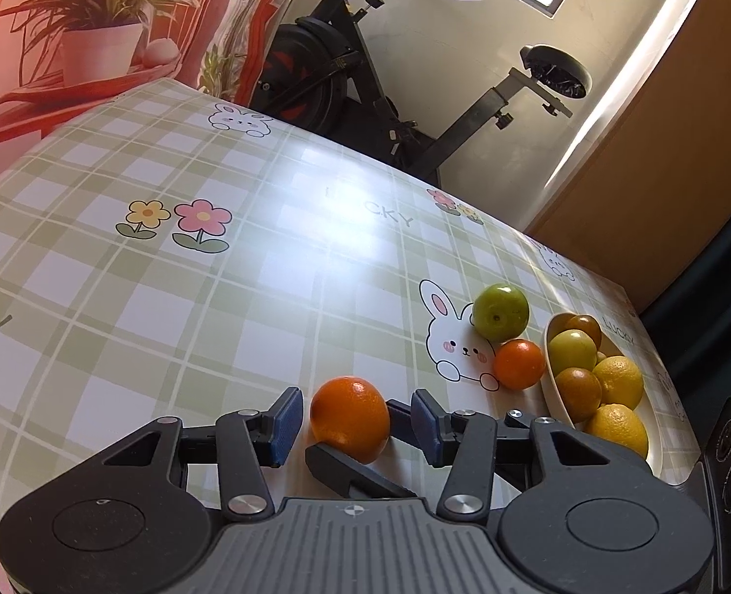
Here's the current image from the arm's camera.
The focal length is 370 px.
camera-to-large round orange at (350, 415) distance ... 13.4 cm.
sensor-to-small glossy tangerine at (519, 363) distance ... 22.7 cm.
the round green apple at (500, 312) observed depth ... 24.8 cm.
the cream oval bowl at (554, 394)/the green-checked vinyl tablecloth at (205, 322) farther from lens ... The cream oval bowl.
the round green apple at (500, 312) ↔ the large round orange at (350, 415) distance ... 15.6 cm.
